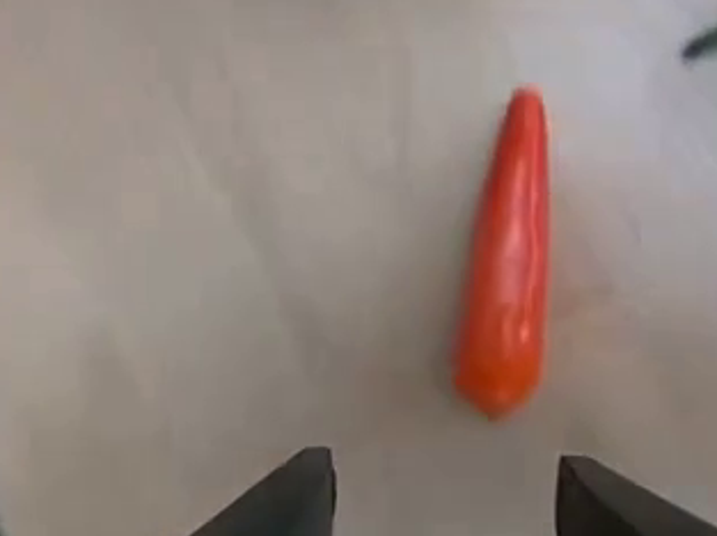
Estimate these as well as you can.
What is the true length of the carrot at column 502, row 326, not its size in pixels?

I make the carrot at column 502, row 326 about 5.6 centimeters.

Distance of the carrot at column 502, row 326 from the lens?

About 12.4 centimeters.

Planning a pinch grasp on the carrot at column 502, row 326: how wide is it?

Around 1.3 centimeters, I'd say.

